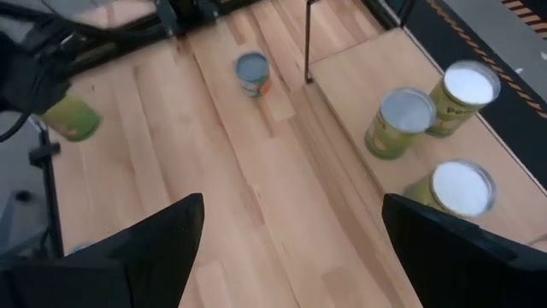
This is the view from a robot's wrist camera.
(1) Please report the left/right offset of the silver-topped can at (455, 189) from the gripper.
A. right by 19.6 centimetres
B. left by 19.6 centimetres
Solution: A
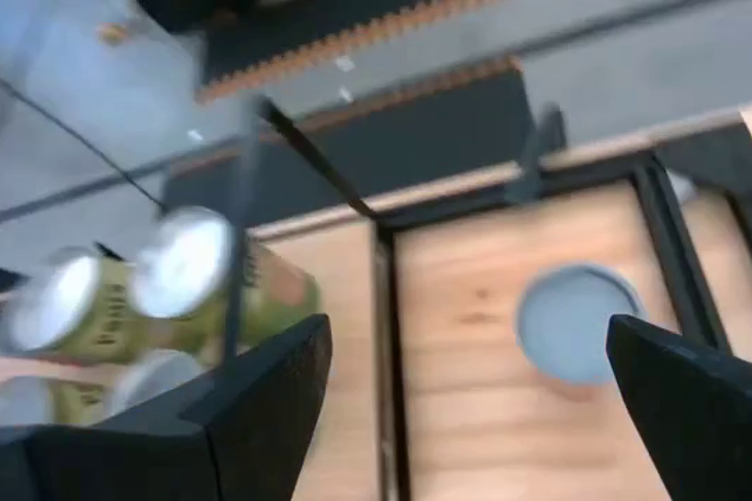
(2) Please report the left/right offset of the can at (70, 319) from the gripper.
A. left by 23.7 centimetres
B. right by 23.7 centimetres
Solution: A
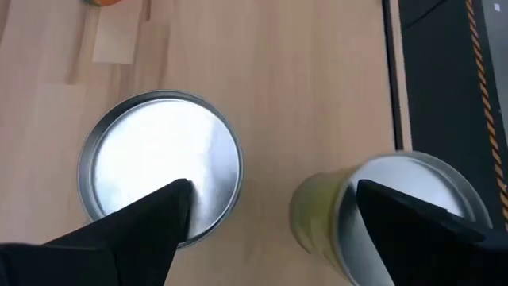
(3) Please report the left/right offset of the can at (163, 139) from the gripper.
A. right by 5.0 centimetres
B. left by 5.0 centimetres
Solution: B
